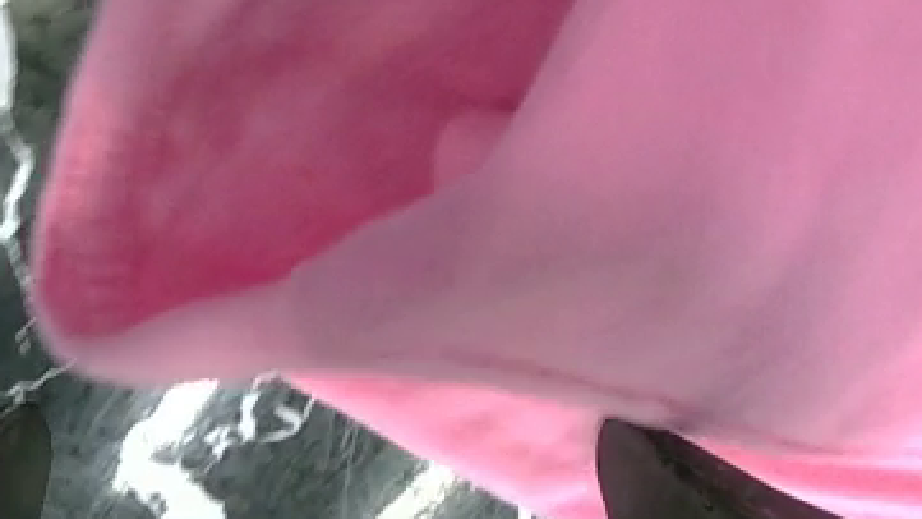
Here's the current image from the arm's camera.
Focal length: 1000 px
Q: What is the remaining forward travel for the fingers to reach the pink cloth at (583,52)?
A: 1.3 centimetres
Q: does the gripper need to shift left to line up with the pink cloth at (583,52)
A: nope
